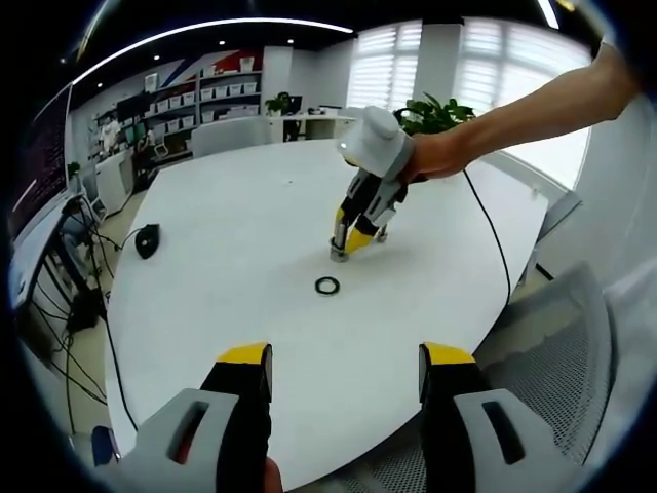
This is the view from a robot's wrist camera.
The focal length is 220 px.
Guess how far pixel (250, 219) is from the lens. In centimeters, please. -> 42.9
Which of the two, the dark washer at pixel (329, 283) or pixel (513, 226), is further from the camera? -> pixel (513, 226)
Q: distance between pixel (194, 127) and the dark washer at pixel (329, 283) in centimeters? -> 481.5
What is the distance between the camera and pixel (399, 151) in centimeters? -> 22.1
Does the camera see pixel (395, 76) from a shorter distance than pixel (494, 98)? (Y/N) -> N
Length of the straight line joining pixel (513, 226) and pixel (250, 219) in centimeters? -> 76.9
Relative to the camera, is pixel (194, 127) nearer than pixel (270, 285)? (Y/N) -> N
how far away is pixel (270, 285) from pixel (395, 76)
In centimeters, please. -> 389.6
